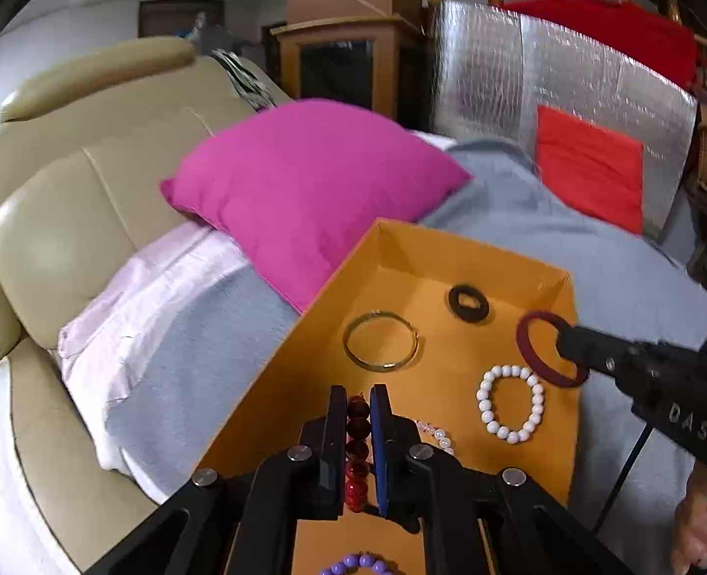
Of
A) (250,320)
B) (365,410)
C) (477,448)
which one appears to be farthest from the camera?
(250,320)

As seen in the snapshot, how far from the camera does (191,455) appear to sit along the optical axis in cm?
19.1

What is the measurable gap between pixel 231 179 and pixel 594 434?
0.458m

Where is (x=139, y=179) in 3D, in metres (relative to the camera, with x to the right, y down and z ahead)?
(-0.350, -0.188, 0.389)

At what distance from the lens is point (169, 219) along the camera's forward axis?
1.403 feet

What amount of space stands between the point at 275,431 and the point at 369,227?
0.214m

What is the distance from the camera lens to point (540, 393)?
0.664 ft

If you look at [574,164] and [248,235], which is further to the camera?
[574,164]

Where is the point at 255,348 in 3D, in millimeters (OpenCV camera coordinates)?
(-89, 54, 261)

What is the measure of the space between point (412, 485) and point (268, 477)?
0.036m

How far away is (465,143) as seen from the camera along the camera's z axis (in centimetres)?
59.1

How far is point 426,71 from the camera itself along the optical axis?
851 mm

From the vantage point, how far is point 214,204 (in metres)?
0.337

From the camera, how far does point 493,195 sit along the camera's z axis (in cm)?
53.0

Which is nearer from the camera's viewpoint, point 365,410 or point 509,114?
point 365,410

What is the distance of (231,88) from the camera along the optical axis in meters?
0.659

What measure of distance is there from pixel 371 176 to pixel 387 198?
3.5 cm

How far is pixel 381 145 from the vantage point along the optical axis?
1.278 ft

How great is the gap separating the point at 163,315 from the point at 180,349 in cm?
6.0

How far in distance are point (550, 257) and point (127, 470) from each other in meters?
0.597

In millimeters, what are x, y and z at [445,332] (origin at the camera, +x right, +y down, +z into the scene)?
(82, 39, 261)

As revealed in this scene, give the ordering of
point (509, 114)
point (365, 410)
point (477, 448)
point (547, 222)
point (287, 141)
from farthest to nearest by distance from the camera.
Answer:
1. point (509, 114)
2. point (547, 222)
3. point (287, 141)
4. point (477, 448)
5. point (365, 410)

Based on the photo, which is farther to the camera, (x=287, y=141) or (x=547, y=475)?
(x=287, y=141)
